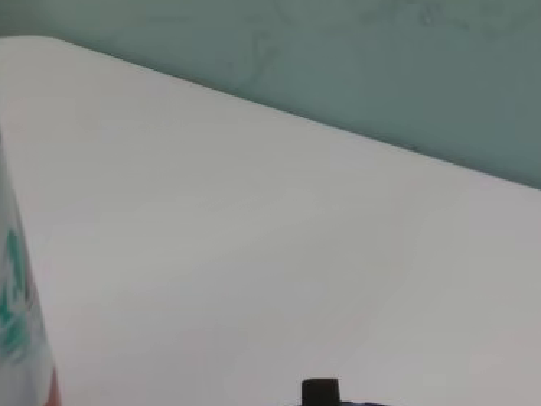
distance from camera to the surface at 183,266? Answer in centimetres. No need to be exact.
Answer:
37
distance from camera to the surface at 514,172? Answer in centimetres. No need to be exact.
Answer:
42
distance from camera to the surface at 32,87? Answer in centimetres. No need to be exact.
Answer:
67
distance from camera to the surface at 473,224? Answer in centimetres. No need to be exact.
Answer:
38
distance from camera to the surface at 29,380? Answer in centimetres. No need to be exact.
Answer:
13
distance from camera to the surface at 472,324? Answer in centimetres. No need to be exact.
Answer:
31
